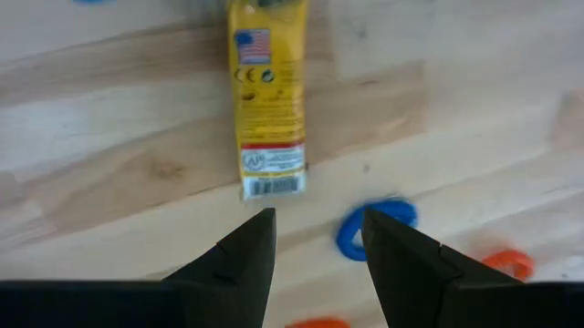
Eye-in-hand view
estimated depth of the yellow packet at (266, 21):
115 mm.
the small printed flag at (252, 39) left/right of gripper:
Left.
the yellow packet at (266, 21) left/right of gripper:
Left.
distance from camera to the small printed flag at (252, 39):
116 mm.
